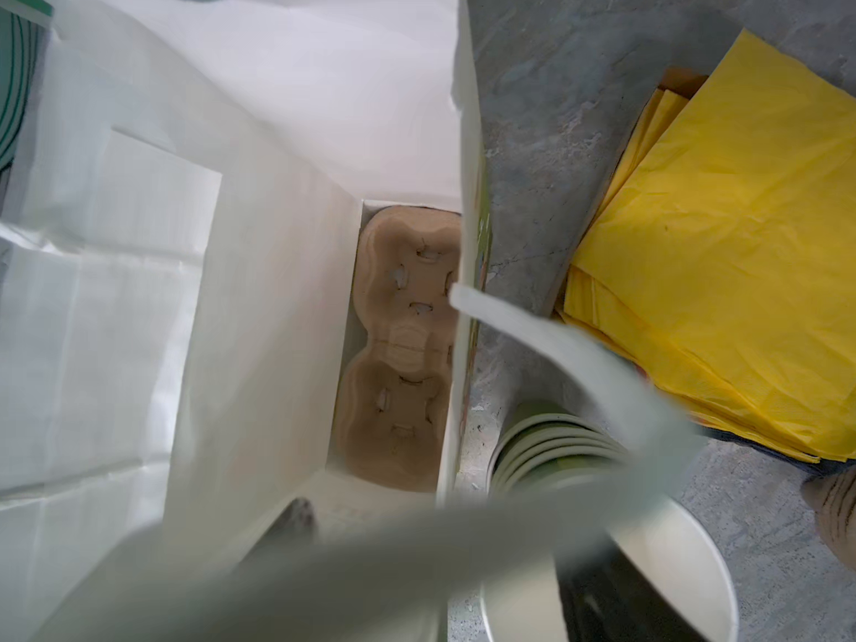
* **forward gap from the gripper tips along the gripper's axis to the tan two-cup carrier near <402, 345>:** 19.6 cm.
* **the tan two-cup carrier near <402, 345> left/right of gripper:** Left.
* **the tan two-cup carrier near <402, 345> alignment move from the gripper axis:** Left by 2.1 cm; down by 7.4 cm.
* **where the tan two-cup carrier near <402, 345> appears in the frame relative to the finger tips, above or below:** Above.
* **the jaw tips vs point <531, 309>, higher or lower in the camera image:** Lower.
